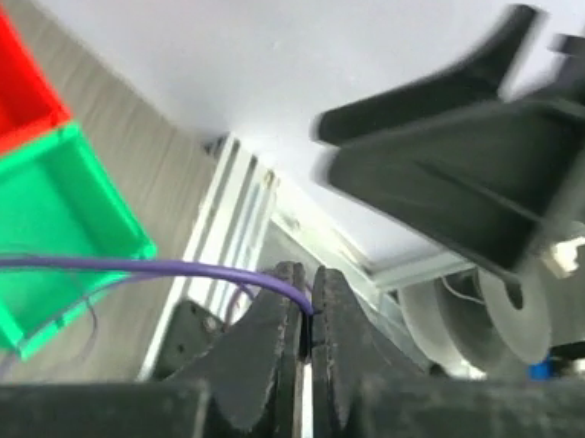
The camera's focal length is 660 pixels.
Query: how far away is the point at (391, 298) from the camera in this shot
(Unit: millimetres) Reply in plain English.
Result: The camera is separated from the point at (391, 298) by 905 millimetres.
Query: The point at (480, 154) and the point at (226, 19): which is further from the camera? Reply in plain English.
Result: Comparing the point at (226, 19) and the point at (480, 154), the more distant object is the point at (226, 19).
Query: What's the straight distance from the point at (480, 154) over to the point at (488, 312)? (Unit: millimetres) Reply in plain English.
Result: The distance separating the point at (480, 154) and the point at (488, 312) is roughly 686 millimetres.
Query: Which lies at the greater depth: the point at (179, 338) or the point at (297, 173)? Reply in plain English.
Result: Looking at the point at (179, 338) and the point at (297, 173), the one further back is the point at (297, 173).
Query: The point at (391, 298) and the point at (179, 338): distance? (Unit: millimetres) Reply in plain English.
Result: The estimated distance from the point at (179, 338) to the point at (391, 298) is 372 millimetres.
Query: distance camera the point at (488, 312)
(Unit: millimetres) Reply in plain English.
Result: Looking through the camera, the point at (488, 312) is about 869 millimetres away.
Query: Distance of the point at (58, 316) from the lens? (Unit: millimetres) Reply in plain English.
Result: The distance between the lens and the point at (58, 316) is 458 millimetres.
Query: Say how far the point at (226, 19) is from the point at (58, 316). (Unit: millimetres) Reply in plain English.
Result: The straight-line distance between the point at (226, 19) and the point at (58, 316) is 327 millimetres.
